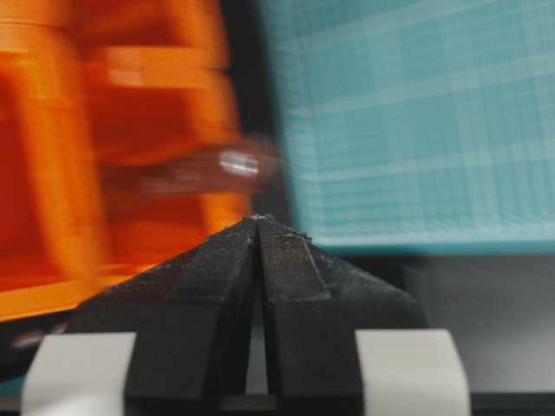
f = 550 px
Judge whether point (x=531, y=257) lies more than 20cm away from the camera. yes
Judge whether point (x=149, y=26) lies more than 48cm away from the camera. no
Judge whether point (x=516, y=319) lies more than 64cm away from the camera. no
